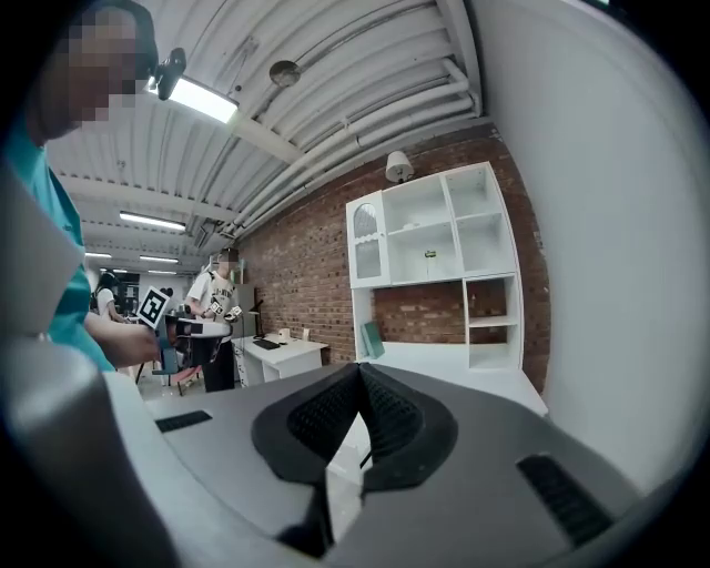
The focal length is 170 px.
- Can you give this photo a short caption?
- A gripper's view of a workspace with a white shelving unit against a brick wall and people nearby.
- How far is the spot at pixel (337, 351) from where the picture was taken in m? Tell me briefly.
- Looks like 1.60 meters.
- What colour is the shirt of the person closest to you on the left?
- The shirt is teal.
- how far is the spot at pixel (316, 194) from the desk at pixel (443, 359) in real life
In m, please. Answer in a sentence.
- My estimate is 2.13 meters.
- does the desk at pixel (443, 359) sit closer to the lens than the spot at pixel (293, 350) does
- yes
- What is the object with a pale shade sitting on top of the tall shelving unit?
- A lamp
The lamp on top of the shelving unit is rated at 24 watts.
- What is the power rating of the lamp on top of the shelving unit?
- The lamp is rated at 24 watts.
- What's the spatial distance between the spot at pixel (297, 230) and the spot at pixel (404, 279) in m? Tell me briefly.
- 1.55 meters or so.
